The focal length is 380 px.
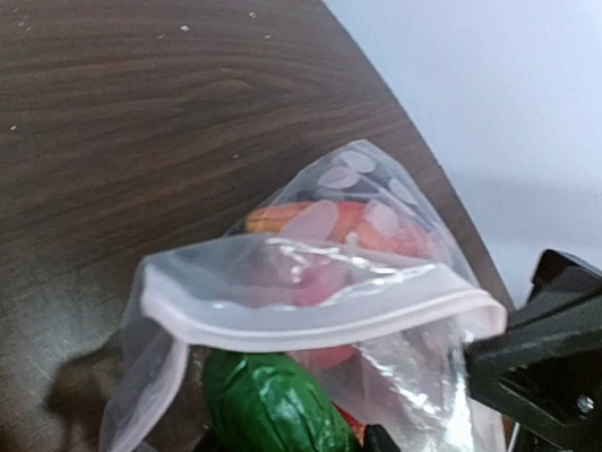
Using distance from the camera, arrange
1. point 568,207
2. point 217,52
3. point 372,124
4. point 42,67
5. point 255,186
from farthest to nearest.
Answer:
point 568,207, point 372,124, point 217,52, point 255,186, point 42,67

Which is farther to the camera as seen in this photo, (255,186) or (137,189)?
(255,186)

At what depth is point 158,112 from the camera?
9.22 inches

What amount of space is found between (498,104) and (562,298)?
475 millimetres

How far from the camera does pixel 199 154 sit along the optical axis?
0.24 meters

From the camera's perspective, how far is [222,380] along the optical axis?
0.07 metres

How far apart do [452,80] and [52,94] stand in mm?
528

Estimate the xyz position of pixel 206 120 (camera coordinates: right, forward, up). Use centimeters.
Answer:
(-6.7, 26.0, 7.5)

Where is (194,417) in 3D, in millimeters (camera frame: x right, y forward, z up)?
(-52, 164, -92)

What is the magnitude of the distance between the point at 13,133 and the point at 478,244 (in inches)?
21.00

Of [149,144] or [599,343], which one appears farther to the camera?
[149,144]

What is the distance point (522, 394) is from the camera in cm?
10.6

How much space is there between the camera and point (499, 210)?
1.762 ft

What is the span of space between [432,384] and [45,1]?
329mm

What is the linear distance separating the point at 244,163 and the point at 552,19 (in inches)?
19.35

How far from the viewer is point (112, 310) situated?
163mm

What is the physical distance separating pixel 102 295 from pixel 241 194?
0.12 meters

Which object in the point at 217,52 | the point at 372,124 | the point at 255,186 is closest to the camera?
the point at 255,186

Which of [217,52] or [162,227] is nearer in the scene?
[162,227]

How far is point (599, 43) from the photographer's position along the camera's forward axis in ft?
1.24

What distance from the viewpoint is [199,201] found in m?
0.23

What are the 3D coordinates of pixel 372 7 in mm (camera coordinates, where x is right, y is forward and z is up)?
(120, 557, 363)

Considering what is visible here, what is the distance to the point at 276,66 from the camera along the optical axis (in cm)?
35.3
